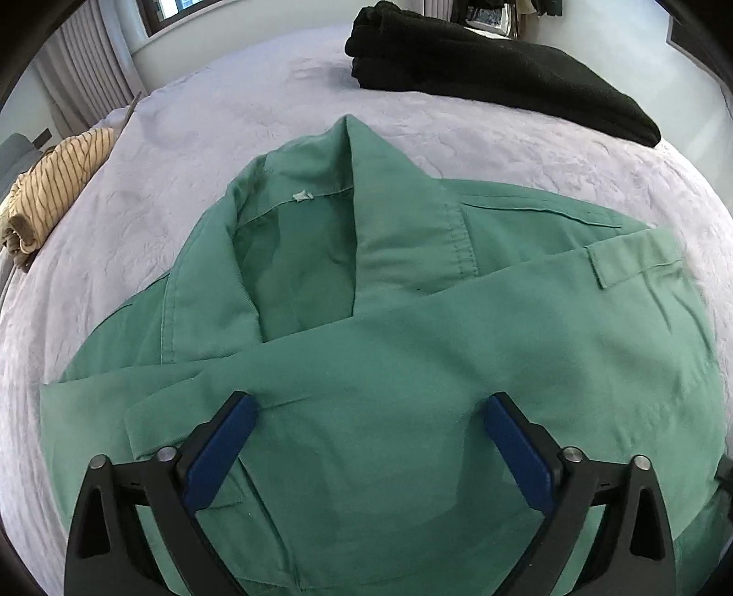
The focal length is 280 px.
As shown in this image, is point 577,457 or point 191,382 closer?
point 577,457

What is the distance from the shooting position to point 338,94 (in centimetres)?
26.5

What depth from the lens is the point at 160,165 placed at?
0.248 m

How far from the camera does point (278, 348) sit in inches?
4.23

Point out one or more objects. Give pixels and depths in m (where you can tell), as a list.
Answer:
- bed (228, 114): 0.281 m
- striped garment (59, 179)
- green jacket (412, 366): 0.103 m
- black garment (504, 63)

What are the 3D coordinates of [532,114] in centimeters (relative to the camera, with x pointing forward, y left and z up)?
(23.1, -19.5, 23.1)

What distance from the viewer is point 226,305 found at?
122 millimetres

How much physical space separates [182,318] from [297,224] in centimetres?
7.7

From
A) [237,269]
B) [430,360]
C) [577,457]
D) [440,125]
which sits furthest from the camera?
[440,125]

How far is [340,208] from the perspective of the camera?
0.460ft

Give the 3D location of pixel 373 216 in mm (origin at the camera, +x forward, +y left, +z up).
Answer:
(123, -2, 42)

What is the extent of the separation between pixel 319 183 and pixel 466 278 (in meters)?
0.095

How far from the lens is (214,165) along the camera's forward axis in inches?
8.76

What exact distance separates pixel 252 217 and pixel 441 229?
10.2cm

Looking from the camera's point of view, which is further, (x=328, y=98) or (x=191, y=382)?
(x=328, y=98)

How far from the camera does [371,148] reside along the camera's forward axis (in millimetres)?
134

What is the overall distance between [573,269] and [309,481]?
5.92 inches

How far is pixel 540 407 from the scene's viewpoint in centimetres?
9.3
